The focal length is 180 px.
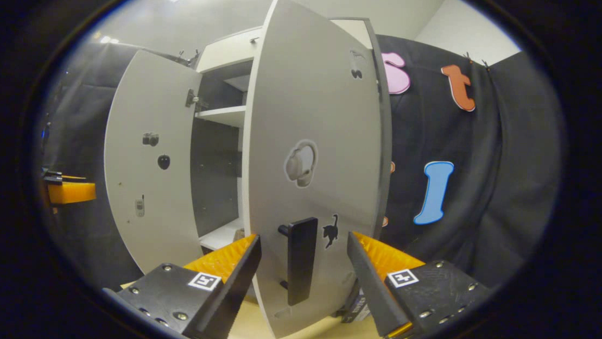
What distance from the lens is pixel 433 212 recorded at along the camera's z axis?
0.552 m

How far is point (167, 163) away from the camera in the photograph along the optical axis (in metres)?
0.336

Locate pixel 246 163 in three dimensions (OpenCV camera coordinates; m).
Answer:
(-0.045, -0.005, 0.139)

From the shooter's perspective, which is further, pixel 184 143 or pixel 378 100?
pixel 184 143

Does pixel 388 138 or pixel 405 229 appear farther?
pixel 405 229

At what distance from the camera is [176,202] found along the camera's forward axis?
36.8 centimetres

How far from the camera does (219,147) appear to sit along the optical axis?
1.837 ft

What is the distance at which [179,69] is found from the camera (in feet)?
0.975

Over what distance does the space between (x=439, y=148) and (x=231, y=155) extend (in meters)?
0.813

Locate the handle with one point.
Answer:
(301, 261)

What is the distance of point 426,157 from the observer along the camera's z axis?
20.89 inches

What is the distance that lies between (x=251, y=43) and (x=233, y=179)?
1.808 feet

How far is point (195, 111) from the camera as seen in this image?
16.05 inches

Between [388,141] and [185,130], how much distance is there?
1.590 feet

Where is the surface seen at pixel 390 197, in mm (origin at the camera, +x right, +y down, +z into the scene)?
(345, 125, 599)

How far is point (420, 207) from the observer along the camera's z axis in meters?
0.566

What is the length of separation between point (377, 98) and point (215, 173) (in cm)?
54.2
